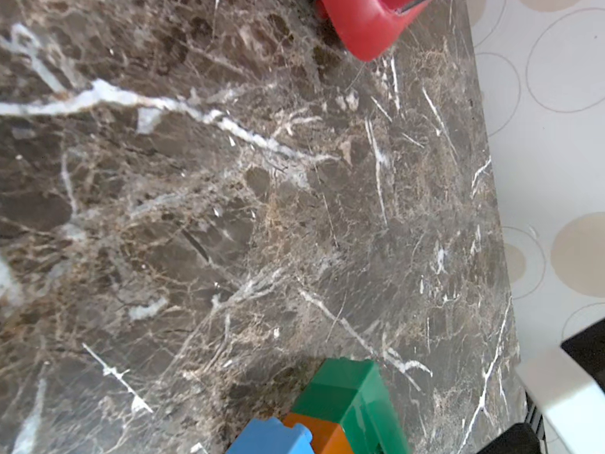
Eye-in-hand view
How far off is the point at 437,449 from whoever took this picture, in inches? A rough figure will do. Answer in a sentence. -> The point at 437,449 sits 12 inches from the camera.
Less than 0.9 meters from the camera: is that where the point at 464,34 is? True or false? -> True.
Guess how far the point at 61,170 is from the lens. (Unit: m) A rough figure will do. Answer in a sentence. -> In this image, the depth of the point at 61,170 is roughly 0.13 meters.
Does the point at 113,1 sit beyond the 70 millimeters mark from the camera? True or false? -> True.
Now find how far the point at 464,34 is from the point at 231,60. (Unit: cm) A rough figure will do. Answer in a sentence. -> From the point at 231,60 to the point at 464,34 it is 38 centimeters.
